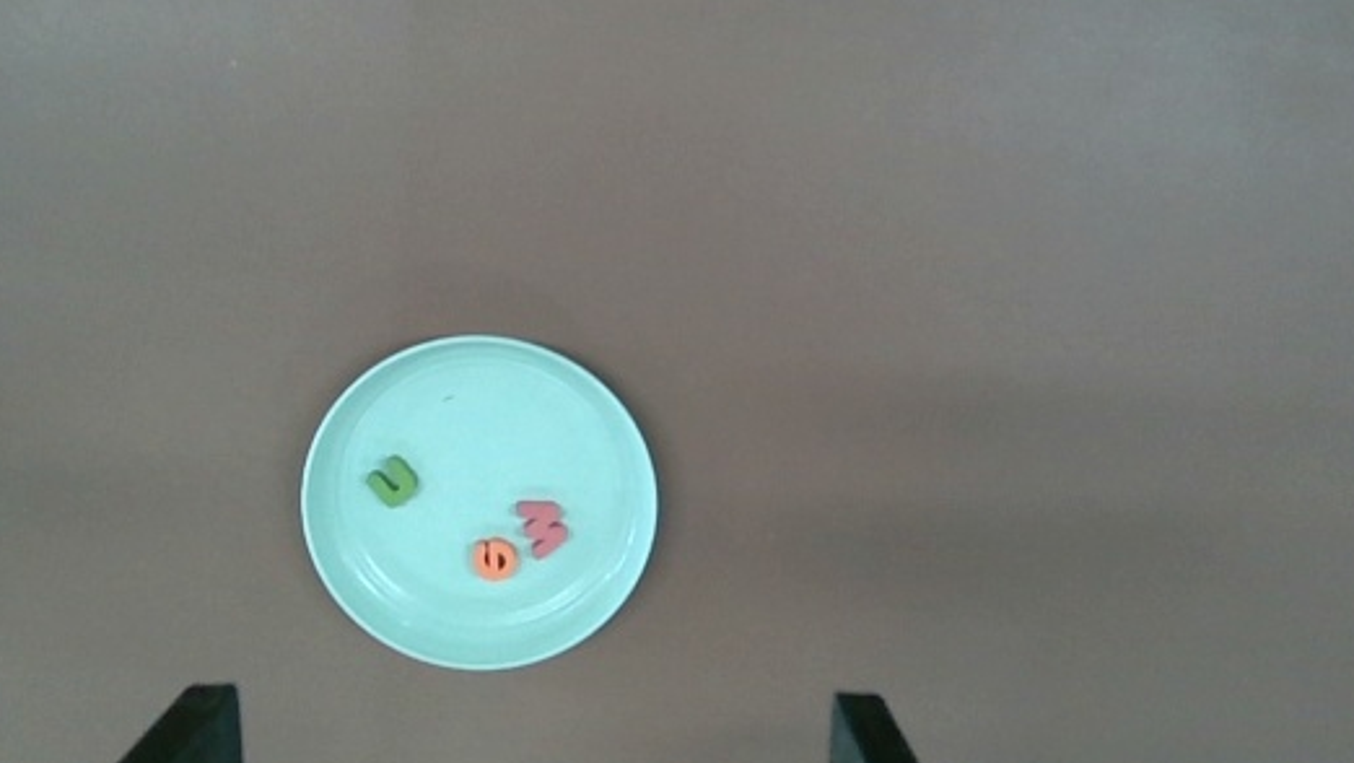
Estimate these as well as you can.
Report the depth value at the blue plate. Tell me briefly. The blue plate lies at roughly 574 millimeters from the camera.
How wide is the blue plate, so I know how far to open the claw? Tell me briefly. The real width of the blue plate is roughly 196 millimeters.
